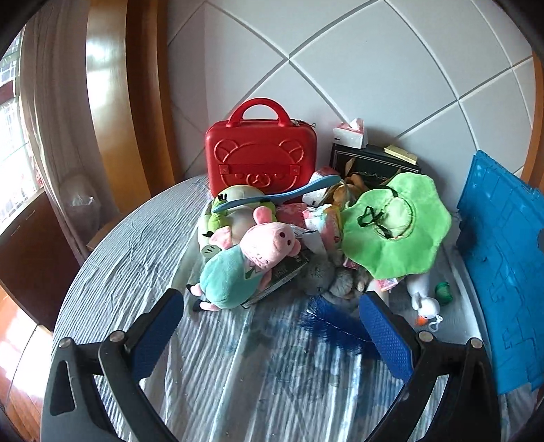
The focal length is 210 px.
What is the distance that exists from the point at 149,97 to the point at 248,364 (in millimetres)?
870

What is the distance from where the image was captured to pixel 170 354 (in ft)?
0.908

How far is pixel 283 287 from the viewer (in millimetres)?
400

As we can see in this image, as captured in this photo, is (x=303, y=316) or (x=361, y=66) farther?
(x=361, y=66)

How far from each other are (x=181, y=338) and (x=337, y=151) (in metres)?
0.590

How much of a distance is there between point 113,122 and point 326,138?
2.722 feet

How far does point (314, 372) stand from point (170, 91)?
970 mm

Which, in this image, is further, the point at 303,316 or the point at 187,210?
the point at 187,210

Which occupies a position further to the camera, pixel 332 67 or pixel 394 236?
pixel 332 67

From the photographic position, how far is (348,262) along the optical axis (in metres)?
0.360

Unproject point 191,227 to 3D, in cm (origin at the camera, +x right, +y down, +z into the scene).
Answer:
(-21.5, 1.7, 54.5)

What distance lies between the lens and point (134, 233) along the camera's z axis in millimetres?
515

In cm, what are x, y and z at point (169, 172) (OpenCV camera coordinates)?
(-41.6, -20.2, 78.3)

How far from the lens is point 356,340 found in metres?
0.303

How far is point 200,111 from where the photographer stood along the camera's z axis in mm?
705

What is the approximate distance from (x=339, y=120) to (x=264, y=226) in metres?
0.507

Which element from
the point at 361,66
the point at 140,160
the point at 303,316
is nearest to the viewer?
the point at 303,316

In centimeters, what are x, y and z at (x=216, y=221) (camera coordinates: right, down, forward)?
(-10.8, 0.0, 40.6)

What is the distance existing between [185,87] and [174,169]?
34.1cm

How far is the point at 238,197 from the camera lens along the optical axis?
46.8cm

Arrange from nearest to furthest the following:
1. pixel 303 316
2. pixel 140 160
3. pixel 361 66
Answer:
pixel 303 316, pixel 361 66, pixel 140 160

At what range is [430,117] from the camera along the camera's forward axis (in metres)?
0.504

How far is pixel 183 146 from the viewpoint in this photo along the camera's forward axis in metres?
0.798
